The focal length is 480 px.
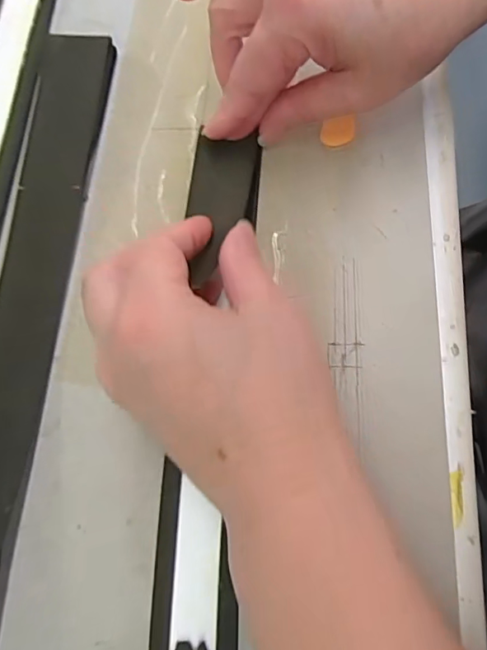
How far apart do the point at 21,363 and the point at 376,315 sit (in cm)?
17.3

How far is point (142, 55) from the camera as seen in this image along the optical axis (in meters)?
0.31

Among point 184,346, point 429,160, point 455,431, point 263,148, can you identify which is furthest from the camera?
point 263,148

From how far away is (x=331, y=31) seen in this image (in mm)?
189

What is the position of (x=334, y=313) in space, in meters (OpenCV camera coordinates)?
(0.047, -0.006, 0.226)

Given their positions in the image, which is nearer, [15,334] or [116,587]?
[116,587]

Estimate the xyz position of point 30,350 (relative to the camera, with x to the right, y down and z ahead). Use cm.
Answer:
(-9.8, 1.2, 26.0)

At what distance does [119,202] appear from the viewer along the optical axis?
278 millimetres

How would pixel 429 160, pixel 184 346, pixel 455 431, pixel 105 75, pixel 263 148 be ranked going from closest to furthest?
pixel 184 346 < pixel 455 431 < pixel 429 160 < pixel 263 148 < pixel 105 75

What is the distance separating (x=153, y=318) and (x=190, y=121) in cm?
16.5

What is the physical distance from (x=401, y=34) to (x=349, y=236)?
0.09 metres

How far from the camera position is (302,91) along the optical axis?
0.23 metres

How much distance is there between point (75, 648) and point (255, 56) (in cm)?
25.6

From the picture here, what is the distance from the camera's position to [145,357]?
0.538 ft

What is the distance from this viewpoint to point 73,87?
0.31m

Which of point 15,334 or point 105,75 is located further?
point 105,75

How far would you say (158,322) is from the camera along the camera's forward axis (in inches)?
6.61

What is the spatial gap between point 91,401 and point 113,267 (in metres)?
0.07

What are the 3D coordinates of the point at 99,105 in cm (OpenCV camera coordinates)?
(-8.0, -13.2, 30.4)

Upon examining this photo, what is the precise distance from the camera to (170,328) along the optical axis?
166 millimetres

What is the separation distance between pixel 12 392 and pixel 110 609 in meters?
0.11

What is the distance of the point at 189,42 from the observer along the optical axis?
303 mm

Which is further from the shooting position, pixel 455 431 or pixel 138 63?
pixel 138 63
